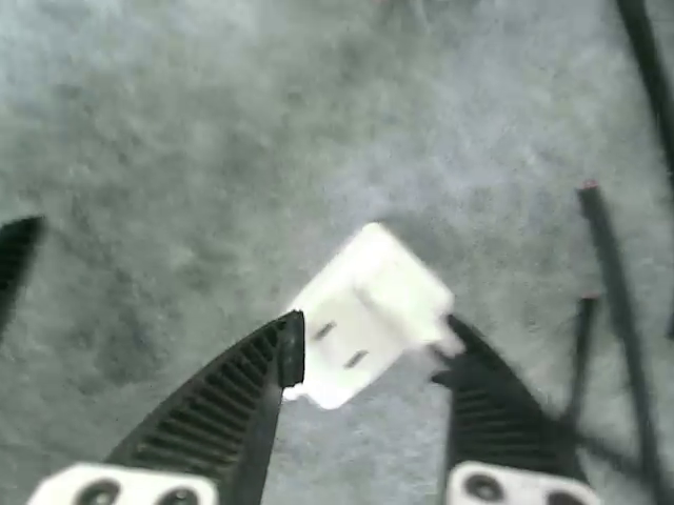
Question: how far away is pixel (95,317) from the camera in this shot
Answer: About 15.7cm.

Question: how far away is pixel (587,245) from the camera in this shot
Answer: About 14.8cm.

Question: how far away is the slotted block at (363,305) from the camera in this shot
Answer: About 15.2cm.

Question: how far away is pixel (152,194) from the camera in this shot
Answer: About 15.2cm.

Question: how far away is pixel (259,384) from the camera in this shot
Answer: About 10.3cm.

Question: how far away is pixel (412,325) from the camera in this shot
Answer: About 15.2cm.

